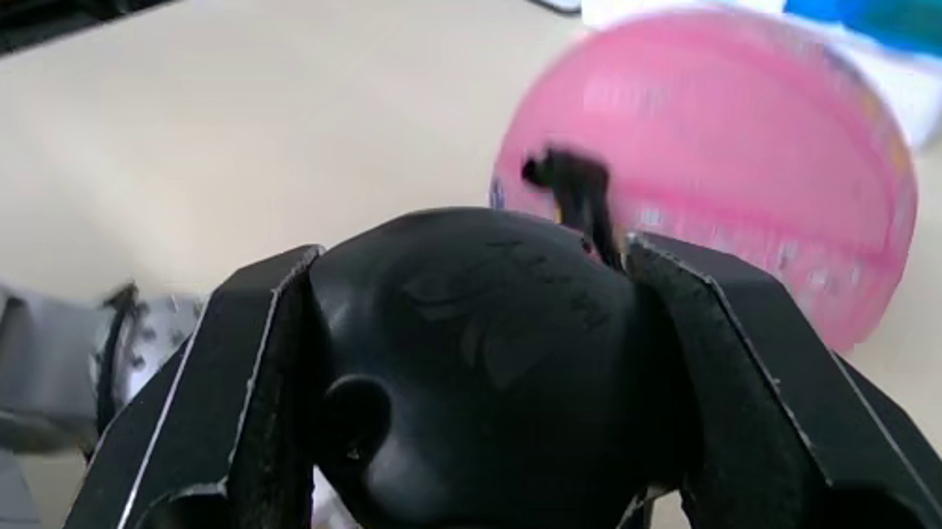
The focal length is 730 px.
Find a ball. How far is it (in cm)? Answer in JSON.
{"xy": [747, 143], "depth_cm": 25.7}
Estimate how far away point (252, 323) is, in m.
0.07
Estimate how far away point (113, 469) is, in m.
0.06
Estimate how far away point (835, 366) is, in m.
0.06
